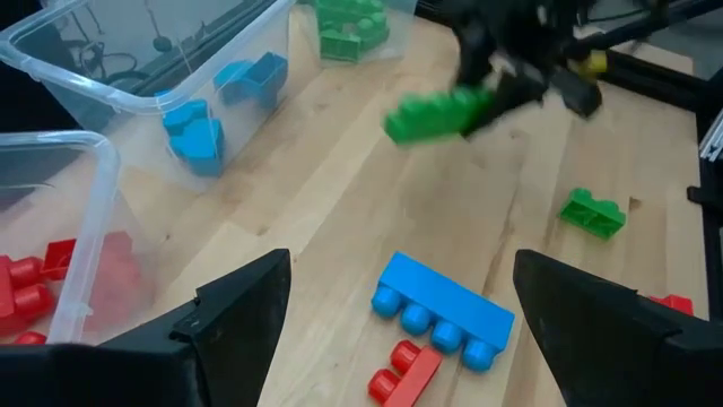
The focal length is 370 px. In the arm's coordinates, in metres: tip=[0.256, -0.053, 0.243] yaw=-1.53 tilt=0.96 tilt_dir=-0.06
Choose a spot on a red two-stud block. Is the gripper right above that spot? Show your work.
Red two-stud block: pixel (395, 390)
Where the gripper would land: (335, 396)
Offset right in the image ≈ 0.048 m
Offset up in the image ≈ 0.001 m
Image right, in the arm's axes = (cos(yaw), sin(yaw)) = (cos(-1.53), sin(-1.53)) = (0.041, -0.999)
Image up, in the arm's axes = (-sin(yaw), cos(yaw)) = (0.999, 0.041)
Move = offset right * image right + offset up * image up = 0.048 * (0.041, -0.999) + 0.001 * (0.999, 0.041) = (0.003, -0.048) m
Target = tip + move = (0.256, -0.053) + (0.003, -0.048) = (0.259, -0.101) m
Distance to move = sqrt(0.003^2 + (-0.048)^2) = 0.048 m
Lined up (within 0.02 m)? 0.048 >= 0.02, so no
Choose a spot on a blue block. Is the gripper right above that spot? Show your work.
Blue block: pixel (472, 322)
Where the gripper would land: (335, 396)
Offset right in the image ≈ 0.121 m
Offset up in the image ≈ 0.058 m
Image right, in the arm's axes = (cos(yaw), sin(yaw)) = (cos(-1.53), sin(-1.53)) = (0.041, -0.999)
Image up, in the arm's axes = (-sin(yaw), cos(yaw)) = (0.999, 0.041)
Move = offset right * image right + offset up * image up = 0.121 * (0.041, -0.999) + 0.058 * (0.999, 0.041) = (0.063, -0.119) m
Target = tip + move = (0.256, -0.053) + (0.063, -0.119) = (0.319, -0.172) m
Distance to move = sqrt(0.063^2 + (-0.119)^2) = 0.135 m
Lined up (within 0.02 m)? 0.135 >= 0.02, so no
